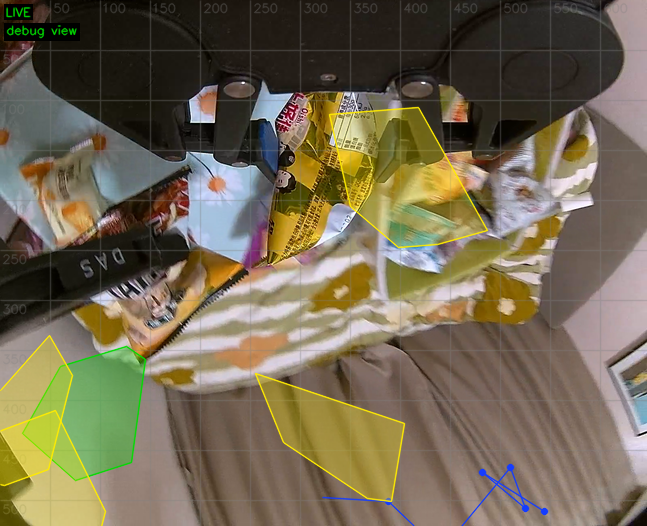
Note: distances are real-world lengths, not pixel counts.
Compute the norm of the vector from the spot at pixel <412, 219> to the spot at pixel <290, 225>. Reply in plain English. Best guess: 0.228 metres.
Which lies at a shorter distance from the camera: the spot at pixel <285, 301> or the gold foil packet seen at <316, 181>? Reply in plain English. Pretty sure it's the gold foil packet seen at <316, 181>.
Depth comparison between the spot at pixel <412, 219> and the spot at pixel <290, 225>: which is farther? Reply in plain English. The spot at pixel <412, 219>, by depth.
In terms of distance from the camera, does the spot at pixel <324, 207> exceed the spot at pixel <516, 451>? No.
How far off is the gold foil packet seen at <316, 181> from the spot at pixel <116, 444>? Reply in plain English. They're about 1.197 metres apart.
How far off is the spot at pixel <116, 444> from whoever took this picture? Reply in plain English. About 0.692 metres from the camera.
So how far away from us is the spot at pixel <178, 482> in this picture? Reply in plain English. Roughly 0.907 metres from the viewpoint.
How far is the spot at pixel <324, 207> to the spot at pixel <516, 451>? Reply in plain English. ~1.571 metres
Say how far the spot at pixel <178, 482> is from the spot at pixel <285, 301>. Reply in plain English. Around 1.071 metres.
